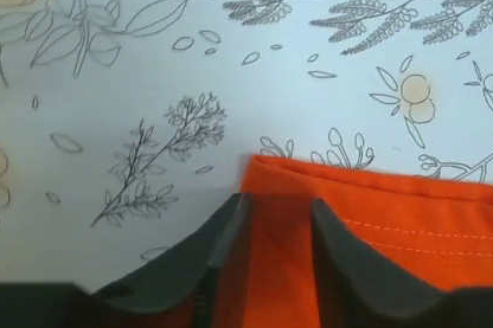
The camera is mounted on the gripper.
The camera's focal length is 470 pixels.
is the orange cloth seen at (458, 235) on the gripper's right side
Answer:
yes
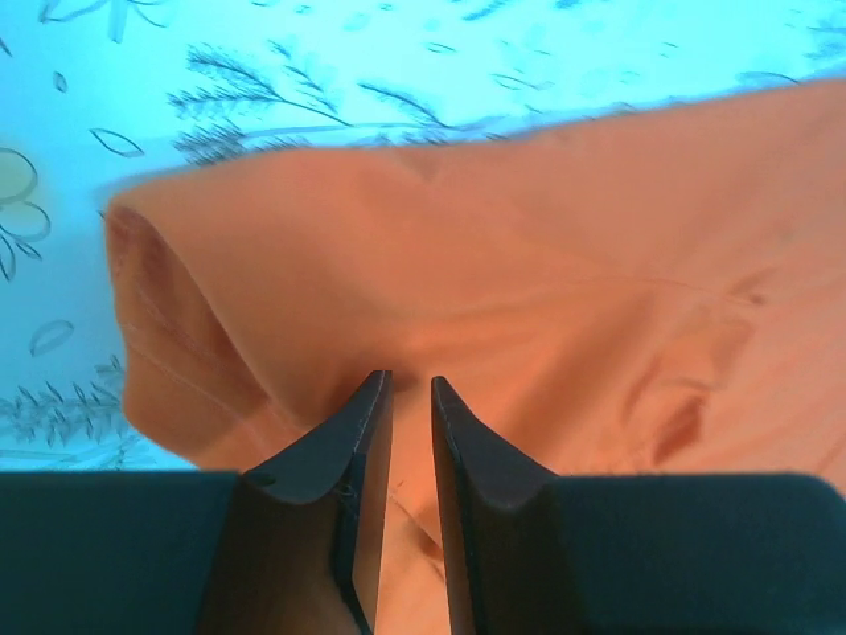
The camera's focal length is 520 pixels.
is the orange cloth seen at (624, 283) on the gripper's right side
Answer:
yes
